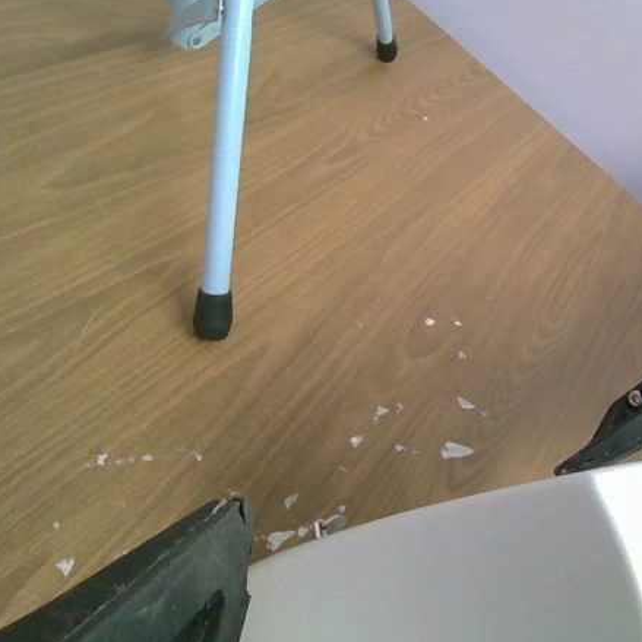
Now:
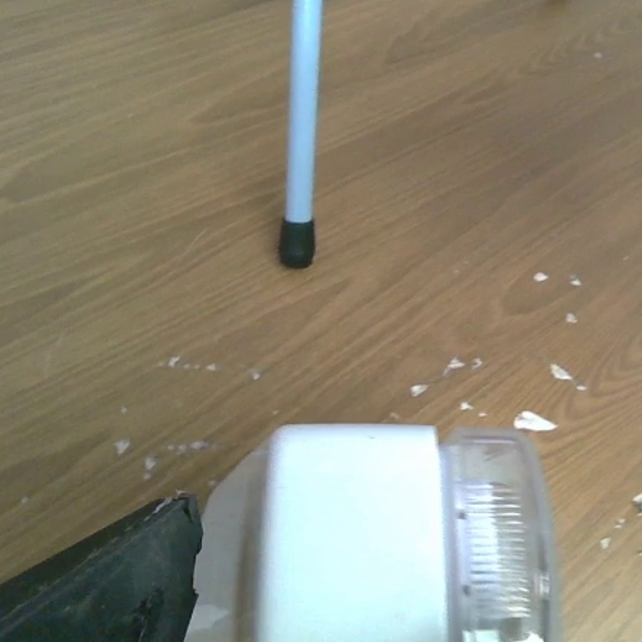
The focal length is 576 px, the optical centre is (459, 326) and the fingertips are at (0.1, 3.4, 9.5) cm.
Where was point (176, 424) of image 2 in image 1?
[124, 527]
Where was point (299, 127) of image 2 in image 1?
[224, 201]
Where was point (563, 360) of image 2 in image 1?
[465, 392]
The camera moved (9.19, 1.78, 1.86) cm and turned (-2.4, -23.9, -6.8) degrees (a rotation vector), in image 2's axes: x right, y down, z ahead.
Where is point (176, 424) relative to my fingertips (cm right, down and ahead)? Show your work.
Match in image 1: (124, 527)
Lens distortion: small
With the camera's turn undone = (124, 527) rotated by (2.4, 23.9, 6.8) degrees = (381, 453)
Shift in x = 381 − 176 = 205 px
Pixels from centre = 381 − 459 = -78 px
Depth = (focal length × move right − pixels from centre × move ahead) ÷ shift = (576 × 9.19 − (-78) × 1.86) ÷ 205 = (5293.44 − (-145.08)) ÷ 205 = 5438.52 ÷ 205 = 26.5 cm
Right of the camera ≈ -13.2 cm
Down from the camera ≈ 4.6 cm
From the fingertips = (right, down, depth) − fingertips = (-13.2, 4.6, 26.5) − (0.1, 3.4, 9.5) = (-13.3, 1.2, 17.0) cm
Would closing now pinch that exact spot? no
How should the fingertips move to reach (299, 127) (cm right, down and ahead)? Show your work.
Match in image 1: (224, 201)
Lens distortion: small
With the camera's turn undone = (224, 201) rotated by (2.4, 23.9, 6.8) degrees = (491, 173)
Shift in x = 491 − 299 = 192 px
Pixels from centre = 491 − 459 = 32 px
Depth = (focal length × move right − pixels from centre × move ahead) ÷ shift = (576 × 9.19 − 32 × 1.86) ÷ 192 = (5293.44 − 59.52) ÷ 192 = 5233.92 ÷ 192 = 27.3 cm
Right of the camera = (x − centre x) × depth ÷ focal length = (299 − 459) × 27.3 ÷ 576 = -7.6 cm
Down from the camera = (y − centre y) × depth ÷ focal length = (127 − 326) × 27.3 ÷ 576 = -9.4 cm
From the fingertips = (right, down, depth) − fingertips = (-7.6, -9.4, 27.3) − (0.1, 3.4, 9.5) = (-7.7, -12.8, 17.8) cm
Would closing now pinch that exact spot? no
